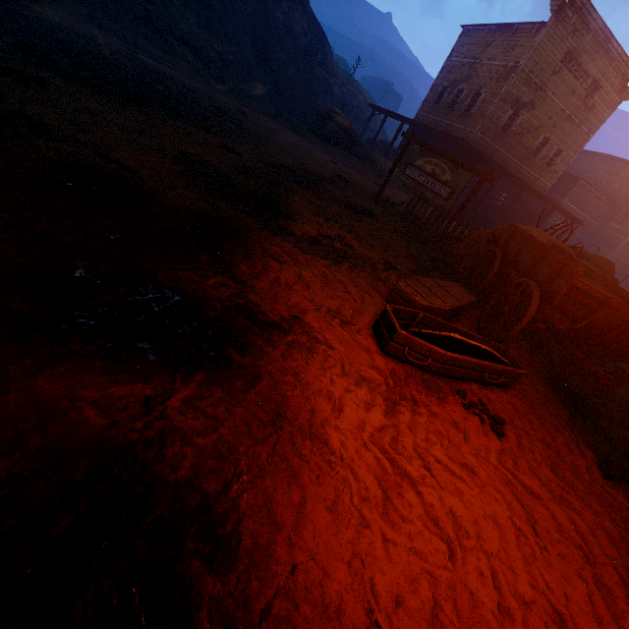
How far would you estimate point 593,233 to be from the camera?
1383 inches

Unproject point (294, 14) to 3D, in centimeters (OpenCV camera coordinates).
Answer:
(-162, -2408, 2522)

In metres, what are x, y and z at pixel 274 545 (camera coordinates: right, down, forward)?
(-0.20, 1.16, 1.57)

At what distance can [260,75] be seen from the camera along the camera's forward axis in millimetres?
22734

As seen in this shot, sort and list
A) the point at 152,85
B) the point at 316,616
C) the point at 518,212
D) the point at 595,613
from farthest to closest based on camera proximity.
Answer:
the point at 518,212, the point at 152,85, the point at 595,613, the point at 316,616

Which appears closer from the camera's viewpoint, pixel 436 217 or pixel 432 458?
pixel 432 458

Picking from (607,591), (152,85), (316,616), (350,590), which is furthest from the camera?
(152,85)

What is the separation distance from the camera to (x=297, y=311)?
3395 mm

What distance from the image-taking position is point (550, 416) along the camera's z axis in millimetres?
4129

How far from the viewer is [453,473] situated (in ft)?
8.33

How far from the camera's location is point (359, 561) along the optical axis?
171 centimetres

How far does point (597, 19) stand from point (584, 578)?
29.6 meters

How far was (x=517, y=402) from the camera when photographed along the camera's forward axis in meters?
3.97

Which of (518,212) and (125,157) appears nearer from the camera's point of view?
(125,157)

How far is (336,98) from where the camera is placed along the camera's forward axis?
1198 inches

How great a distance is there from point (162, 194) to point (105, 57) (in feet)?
31.4

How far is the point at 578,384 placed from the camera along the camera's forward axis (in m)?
5.22

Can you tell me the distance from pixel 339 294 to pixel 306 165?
815 cm

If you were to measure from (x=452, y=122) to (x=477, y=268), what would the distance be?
74.9 ft

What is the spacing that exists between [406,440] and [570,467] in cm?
225

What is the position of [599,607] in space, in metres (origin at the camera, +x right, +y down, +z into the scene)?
(1.93, 1.99, 2.14)

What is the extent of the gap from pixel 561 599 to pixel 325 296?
3.16 meters

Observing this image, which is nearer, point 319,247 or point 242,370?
point 242,370
